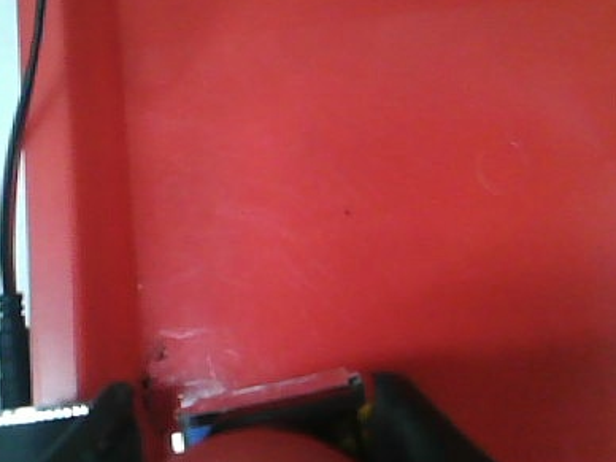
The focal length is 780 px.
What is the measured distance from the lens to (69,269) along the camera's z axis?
0.205 m

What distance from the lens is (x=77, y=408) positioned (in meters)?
0.162

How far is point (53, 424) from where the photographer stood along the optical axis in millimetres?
159

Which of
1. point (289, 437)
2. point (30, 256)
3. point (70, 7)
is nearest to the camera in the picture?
point (289, 437)

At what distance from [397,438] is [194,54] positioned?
177mm

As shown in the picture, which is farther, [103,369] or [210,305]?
[210,305]

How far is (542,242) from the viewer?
24.0 centimetres

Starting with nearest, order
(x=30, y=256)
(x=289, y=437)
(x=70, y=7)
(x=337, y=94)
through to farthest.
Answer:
1. (x=289, y=437)
2. (x=30, y=256)
3. (x=70, y=7)
4. (x=337, y=94)

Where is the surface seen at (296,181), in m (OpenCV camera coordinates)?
(-0.004, -0.015, 0.243)

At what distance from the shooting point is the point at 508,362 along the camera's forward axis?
0.232 m

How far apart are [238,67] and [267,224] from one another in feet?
0.172

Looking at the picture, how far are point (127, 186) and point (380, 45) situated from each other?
0.092 meters

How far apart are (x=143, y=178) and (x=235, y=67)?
47 millimetres

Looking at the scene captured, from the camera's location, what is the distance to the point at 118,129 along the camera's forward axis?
9.41 inches

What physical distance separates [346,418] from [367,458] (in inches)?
0.47

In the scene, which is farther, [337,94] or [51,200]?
[337,94]

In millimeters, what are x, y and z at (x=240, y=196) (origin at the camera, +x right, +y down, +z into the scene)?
(-21, -11, 241)

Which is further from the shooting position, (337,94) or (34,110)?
(337,94)

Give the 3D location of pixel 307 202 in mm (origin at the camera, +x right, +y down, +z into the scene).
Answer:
(0, -9, 242)

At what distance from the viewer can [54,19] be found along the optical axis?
221 millimetres

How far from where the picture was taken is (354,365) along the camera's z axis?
0.231 m

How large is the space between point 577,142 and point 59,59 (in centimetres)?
15.6

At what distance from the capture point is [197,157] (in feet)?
0.798
